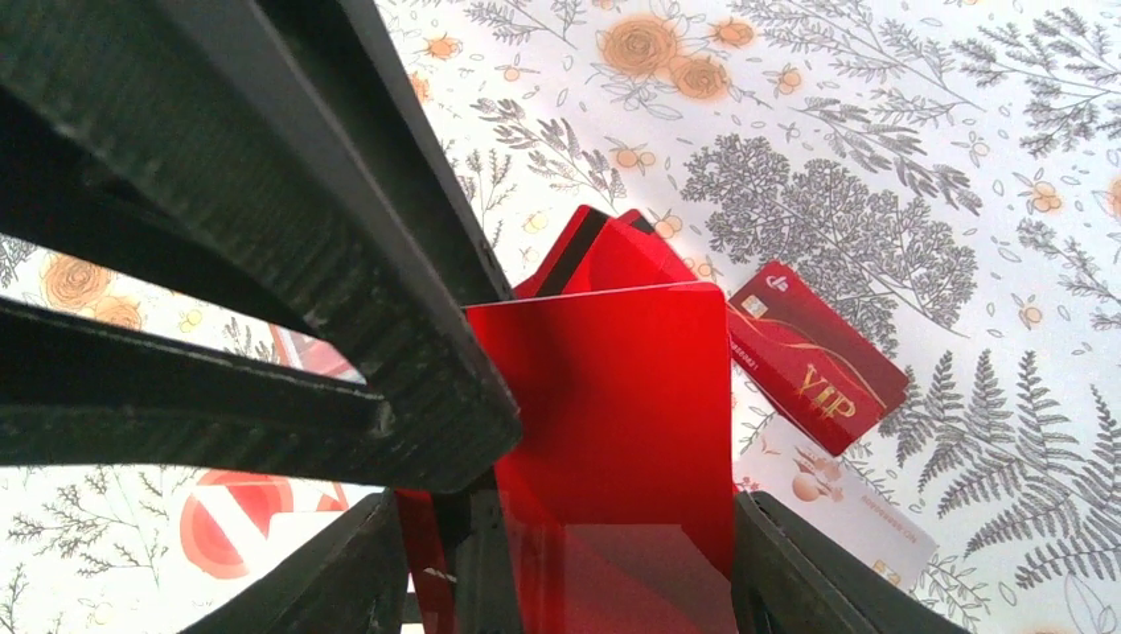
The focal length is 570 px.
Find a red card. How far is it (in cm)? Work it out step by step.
Location: (608, 359)
Edges: (498, 479), (727, 454)
Apparent span = √((727 − 498)² + (479 − 454)²) = 230 px
Real span ≈ 3.5 cm
Depth = focal length × real span / apparent span = 570 × 3.5 / 230 = 8.7 cm
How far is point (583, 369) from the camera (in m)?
0.083
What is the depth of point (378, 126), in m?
0.070
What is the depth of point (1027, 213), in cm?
28.8
